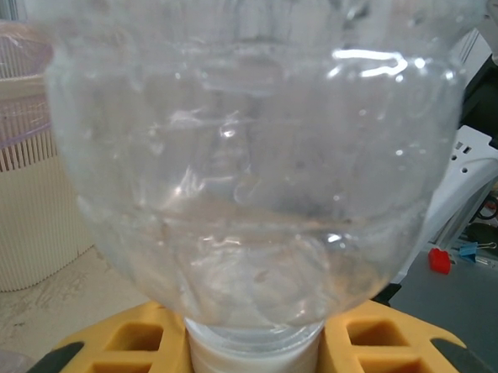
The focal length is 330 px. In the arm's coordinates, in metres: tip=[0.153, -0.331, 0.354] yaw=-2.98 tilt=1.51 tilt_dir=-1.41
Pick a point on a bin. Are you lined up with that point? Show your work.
Bin: at (18, 200)
Where the gripper would land if lowered straight down: below the image
Error right in the image: about -0.250 m
Error up in the image: about 0.252 m
Image right, in the arm's axes = (cos(yaw), sin(yaw)) = (cos(-2.98), sin(-2.98)) = (-0.987, -0.161)
Image up, in the arm's axes = (-sin(yaw), cos(yaw)) = (0.161, -0.987)
Move = error right * image right + error up * image up = -0.250 * (-0.987, -0.161) + 0.252 * (0.161, -0.987) = (0.287, -0.208) m
Goal = tip + move = (0.153, -0.331) + (0.287, -0.208) = (0.440, -0.539) m
Length of the move = sqrt(0.287^2 + (-0.208)^2) = 0.354 m
Lined up (within 0.02 m)? 0.354 >= 0.02, so no
